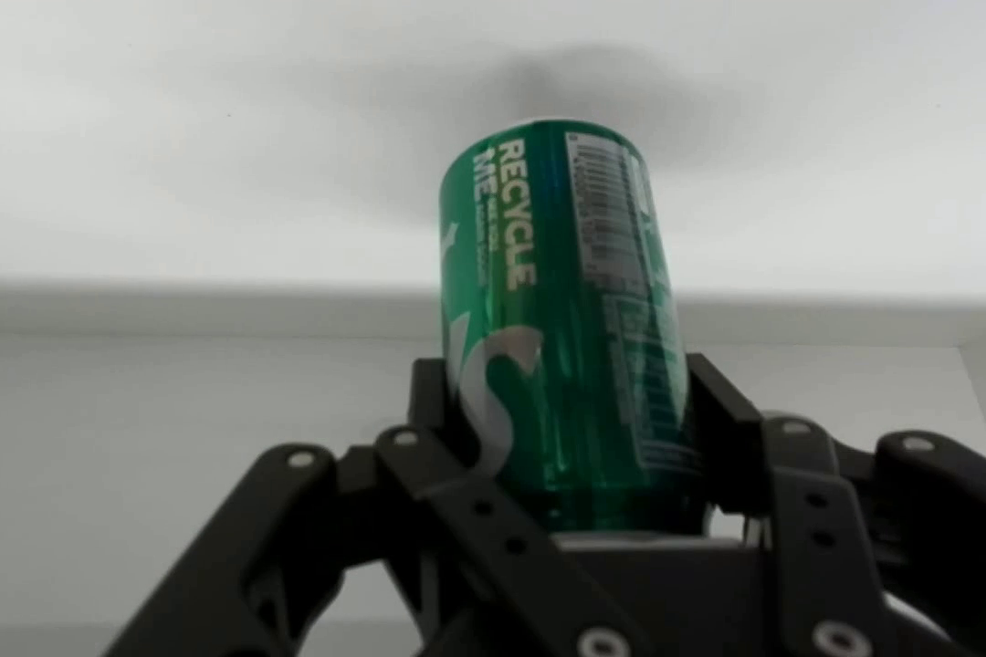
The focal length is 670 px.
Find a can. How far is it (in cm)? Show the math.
Pixel: (560, 264)
Endpoints: (443, 346), (676, 318)
Size in pixels = sqrt((676 - 443)**2 + (346 - 318)**2) = 235 px
Real size ~ 5.3 cm
Depth = focal length * real size / size in pixels = 670 * 5.3 / 235 = 15.1 cm
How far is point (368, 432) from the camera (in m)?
0.47
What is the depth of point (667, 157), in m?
0.29
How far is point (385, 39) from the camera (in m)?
0.23
